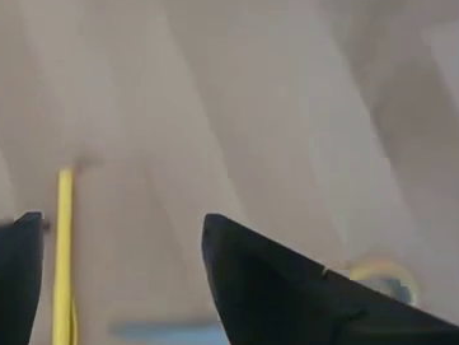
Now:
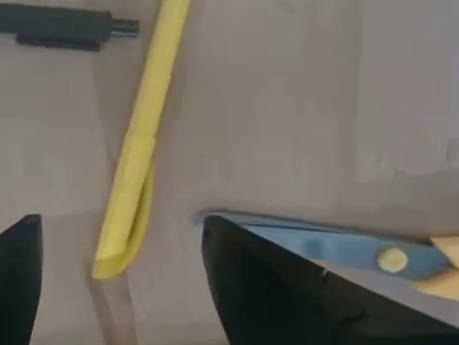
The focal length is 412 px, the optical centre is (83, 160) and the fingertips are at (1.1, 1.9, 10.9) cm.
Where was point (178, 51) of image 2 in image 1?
[72, 232]
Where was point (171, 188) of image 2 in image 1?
[90, 312]
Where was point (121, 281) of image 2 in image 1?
out of view
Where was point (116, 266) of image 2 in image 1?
out of view
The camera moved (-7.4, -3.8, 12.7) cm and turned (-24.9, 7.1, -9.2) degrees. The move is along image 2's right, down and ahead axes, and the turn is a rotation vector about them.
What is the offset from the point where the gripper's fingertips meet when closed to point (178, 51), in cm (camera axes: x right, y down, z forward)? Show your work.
Same point in image 1: (72, 232)
Lens distortion: small
With the camera's turn undone = (72, 232) rotated by (24.9, -7.1, 9.2) degrees = (22, 43)
Shift in x = 22 - 178 = -156 px
Pixels from centre = 22 - 83 = -61 px
Depth = (focal length * move right - pixels from centre * move ahead) / shift = (412 * (-7.4) - (-61) * 12.7) / (-156) = (-3048.8 - (-774.7)) / (-156) = -2274.1 / (-156) = 14.6 cm
Right of the camera = (x - centre x) * depth / focal length = (178 - 83) * 14.6 / 412 = 3.4 cm
Down from the camera = (y - centre y) * depth / focal length = (51 - 160) * 14.6 / 412 = -3.9 cm
Offset = (right, down, depth) - fingertips = (3.4, -3.9, 14.6) - (1.1, 1.9, 10.9) = (2.3, -5.8, 3.7) cm
Is that point where the fingertips would close? no
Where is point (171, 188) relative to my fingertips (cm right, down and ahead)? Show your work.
Same point in image 1: (90, 312)
Lens distortion: small
With the camera's turn undone = (90, 312) rotated by (24.9, -7.1, 9.2) degrees = (30, 123)
Shift in x = 30 - 171 = -141 px
Pixels from centre = 30 - 83 = -53 px
Depth = (focal length * move right - pixels from centre * move ahead) / shift = (412 * (-7.4) - (-53) * 12.7) / (-141) = (-3048.8 - (-673.1)) / (-141) = -2375.7 / (-141) = 16.8 cm
Right of the camera = (x - centre x) * depth / focal length = (171 - 83) * 16.8 / 412 = 3.6 cm
Down from the camera = (y - centre y) * depth / focal length = (188 - 160) * 16.8 / 412 = 1.1 cm
Offset = (right, down, depth) - fingertips = (3.6, 1.1, 16.8) - (1.1, 1.9, 10.9) = (2.5, -0.8, 5.9) cm
Is that point where the fingertips would close? no
